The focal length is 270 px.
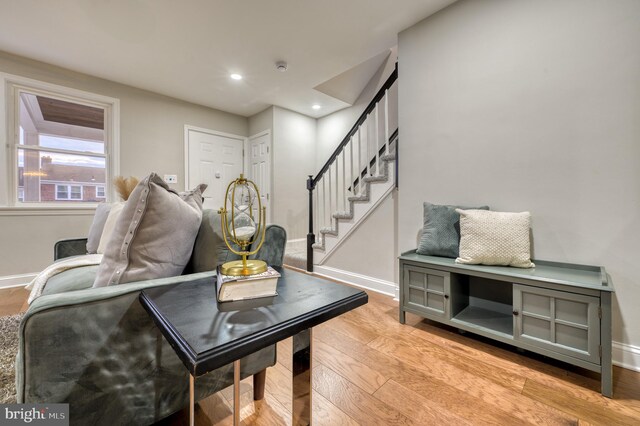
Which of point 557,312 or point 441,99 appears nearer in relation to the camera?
point 557,312

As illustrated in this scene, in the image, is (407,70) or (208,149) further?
(208,149)

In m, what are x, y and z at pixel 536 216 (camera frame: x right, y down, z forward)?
(1.40, 0.02, 1.72)

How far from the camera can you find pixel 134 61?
2869mm

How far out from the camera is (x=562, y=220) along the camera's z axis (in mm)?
1637

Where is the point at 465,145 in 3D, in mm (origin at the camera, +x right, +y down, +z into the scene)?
(1106, -513, 2018)

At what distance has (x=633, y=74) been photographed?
1439 millimetres

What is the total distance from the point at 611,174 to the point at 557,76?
0.67 metres

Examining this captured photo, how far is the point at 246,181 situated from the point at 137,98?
3.57m

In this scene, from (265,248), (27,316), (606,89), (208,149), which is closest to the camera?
(27,316)

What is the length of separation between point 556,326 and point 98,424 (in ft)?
6.43

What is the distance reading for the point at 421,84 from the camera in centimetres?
225

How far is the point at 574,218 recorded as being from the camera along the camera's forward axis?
63.1 inches

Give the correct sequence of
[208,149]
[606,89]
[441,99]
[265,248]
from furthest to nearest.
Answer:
[208,149] > [441,99] > [606,89] > [265,248]

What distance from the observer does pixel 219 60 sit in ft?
9.35

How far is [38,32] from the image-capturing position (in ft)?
7.87

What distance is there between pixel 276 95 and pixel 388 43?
1737mm

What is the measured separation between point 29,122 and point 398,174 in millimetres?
4037

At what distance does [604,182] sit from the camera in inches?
59.7

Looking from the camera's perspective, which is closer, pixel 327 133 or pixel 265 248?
pixel 265 248

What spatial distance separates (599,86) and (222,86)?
3.58 metres

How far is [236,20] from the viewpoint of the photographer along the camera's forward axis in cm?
226

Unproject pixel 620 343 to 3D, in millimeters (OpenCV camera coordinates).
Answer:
(1675, 727, 1479)
